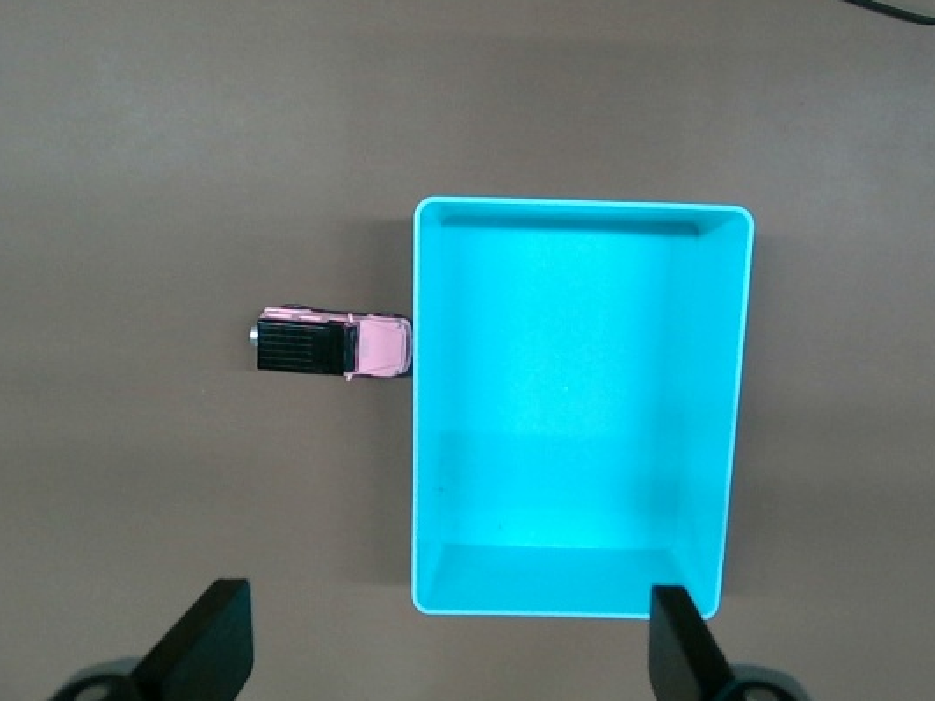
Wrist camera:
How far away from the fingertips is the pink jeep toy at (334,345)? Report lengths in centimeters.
41.1

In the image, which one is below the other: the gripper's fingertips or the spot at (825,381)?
the gripper's fingertips

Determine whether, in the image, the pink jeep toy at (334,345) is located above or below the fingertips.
above

